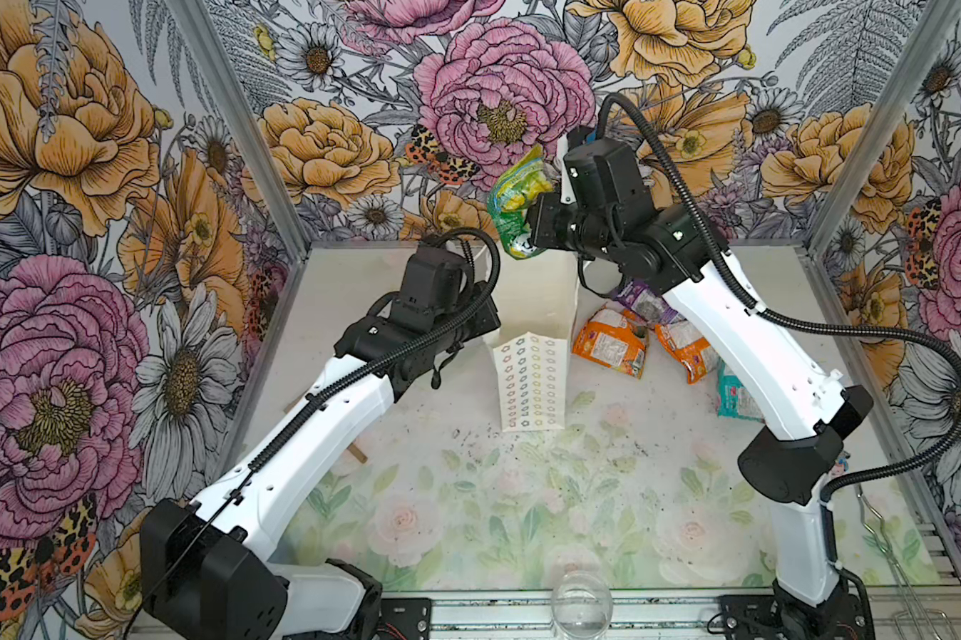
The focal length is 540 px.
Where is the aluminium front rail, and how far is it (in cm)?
(903, 621), 77.2 cm
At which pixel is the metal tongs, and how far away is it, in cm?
(908, 625), 76.4 cm
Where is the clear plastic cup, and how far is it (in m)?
(582, 604), 0.786 m
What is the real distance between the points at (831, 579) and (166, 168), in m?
1.076
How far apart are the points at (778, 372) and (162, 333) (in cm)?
85.3
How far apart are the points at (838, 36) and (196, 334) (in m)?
1.195
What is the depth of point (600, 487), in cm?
88.6
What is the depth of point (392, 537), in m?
0.834
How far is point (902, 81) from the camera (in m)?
0.952
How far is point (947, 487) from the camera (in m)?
0.891
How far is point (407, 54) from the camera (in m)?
0.941
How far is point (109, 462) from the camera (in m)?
0.718
